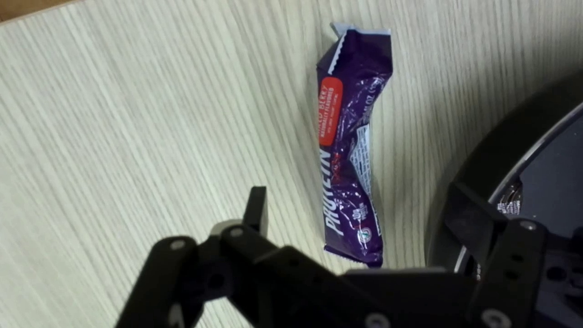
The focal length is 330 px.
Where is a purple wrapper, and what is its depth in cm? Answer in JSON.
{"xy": [349, 150], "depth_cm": 18.3}
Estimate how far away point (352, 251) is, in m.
0.20
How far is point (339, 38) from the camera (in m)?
0.17
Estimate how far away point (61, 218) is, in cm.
21.6
